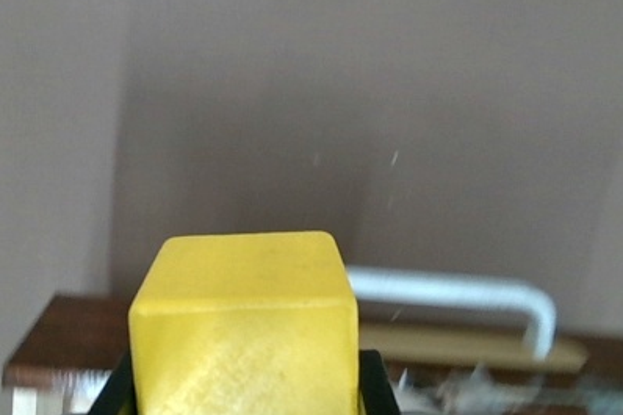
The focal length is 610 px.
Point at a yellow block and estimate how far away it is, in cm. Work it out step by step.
Position in the image: (241, 320)
Endpoints: (135, 372), (355, 363)
Size in pixels = sqrt((355 - 135)**2 + (372 - 363)**2) = 220 px
True size ~ 4.9 cm
Distance = focal length * true size / size in pixels = 610 * 4.9 / 220 = 13.6 cm
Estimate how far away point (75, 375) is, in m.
0.237
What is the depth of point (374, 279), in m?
0.283
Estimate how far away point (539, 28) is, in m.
0.408
